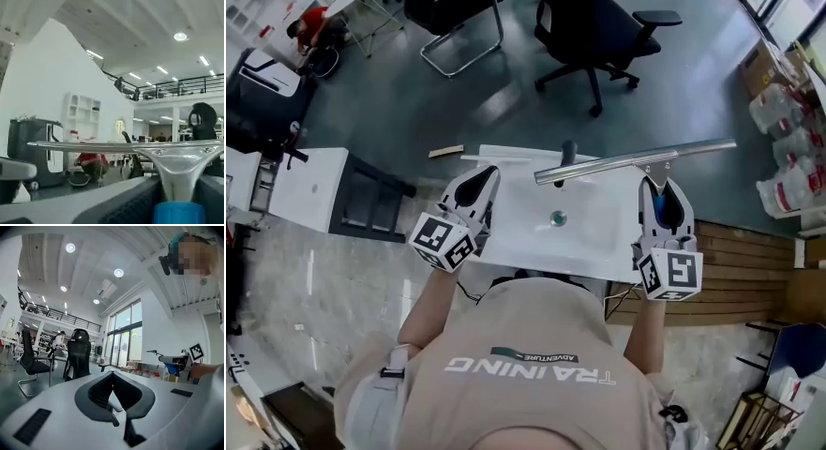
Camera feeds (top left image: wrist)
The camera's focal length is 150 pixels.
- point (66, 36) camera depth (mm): 4114
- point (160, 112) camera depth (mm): 6384
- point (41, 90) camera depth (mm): 3582
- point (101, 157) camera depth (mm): 3066
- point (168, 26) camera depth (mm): 5747
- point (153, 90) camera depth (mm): 7213
